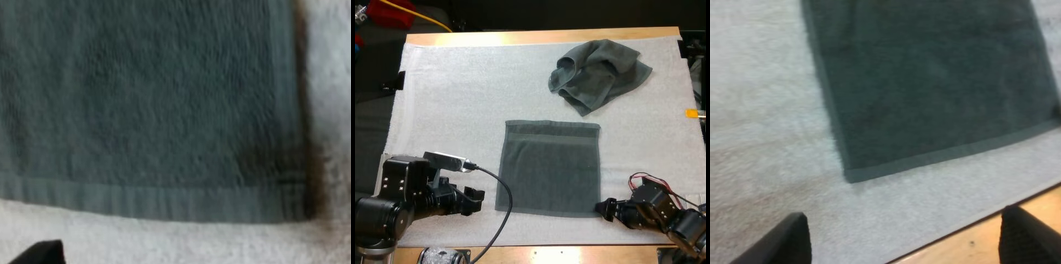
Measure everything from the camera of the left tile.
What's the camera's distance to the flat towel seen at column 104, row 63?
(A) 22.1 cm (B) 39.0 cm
(A) 22.1 cm
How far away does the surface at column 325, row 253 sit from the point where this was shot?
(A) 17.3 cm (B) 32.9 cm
(A) 17.3 cm
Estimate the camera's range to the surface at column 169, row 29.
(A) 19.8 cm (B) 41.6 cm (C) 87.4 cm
(A) 19.8 cm
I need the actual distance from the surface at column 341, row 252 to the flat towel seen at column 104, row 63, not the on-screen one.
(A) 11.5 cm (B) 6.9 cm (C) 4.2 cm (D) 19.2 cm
(A) 11.5 cm
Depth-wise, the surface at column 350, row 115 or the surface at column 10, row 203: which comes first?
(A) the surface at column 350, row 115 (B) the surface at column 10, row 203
(A) the surface at column 350, row 115
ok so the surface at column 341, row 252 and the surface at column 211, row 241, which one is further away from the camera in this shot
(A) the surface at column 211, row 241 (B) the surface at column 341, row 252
(A) the surface at column 211, row 241
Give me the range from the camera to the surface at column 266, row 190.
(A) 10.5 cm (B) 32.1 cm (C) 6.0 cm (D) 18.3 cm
(D) 18.3 cm
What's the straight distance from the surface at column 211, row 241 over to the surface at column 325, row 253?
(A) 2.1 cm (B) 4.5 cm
(B) 4.5 cm
